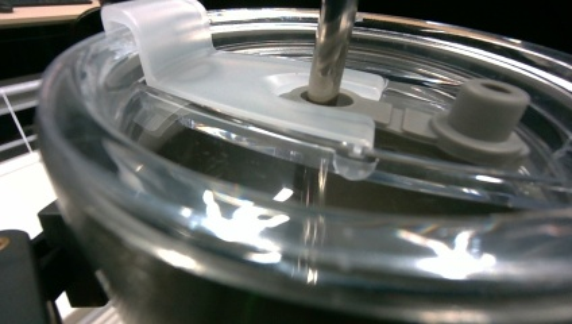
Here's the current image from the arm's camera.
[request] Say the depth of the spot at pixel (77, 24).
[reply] Approximately 52.0 in
